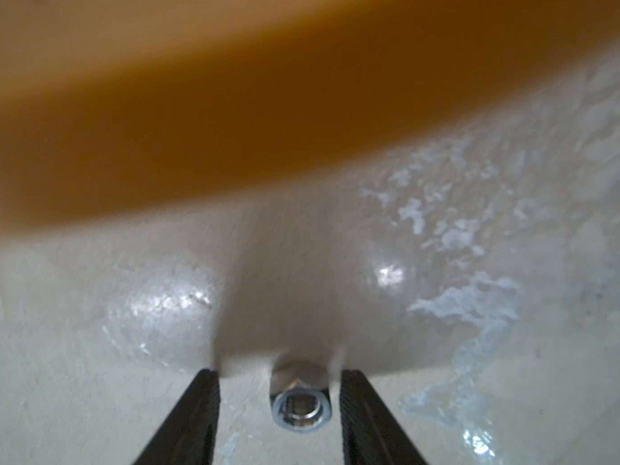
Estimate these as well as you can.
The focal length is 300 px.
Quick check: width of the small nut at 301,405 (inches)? approx. 0.7 in
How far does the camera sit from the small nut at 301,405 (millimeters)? approx. 99 mm
